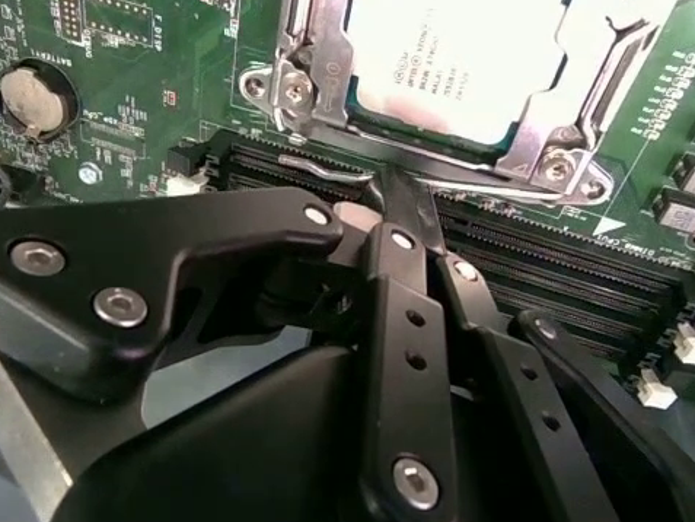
From this vantage point, how far off is the cpu at pixel x=464, y=32 in inches? -> 5.0
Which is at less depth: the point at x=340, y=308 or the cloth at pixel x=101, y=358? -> Not in frame
Where in the image do you see a socket, and how far from the camera (in inches)? -> x=313, y=35, 5.4 inches
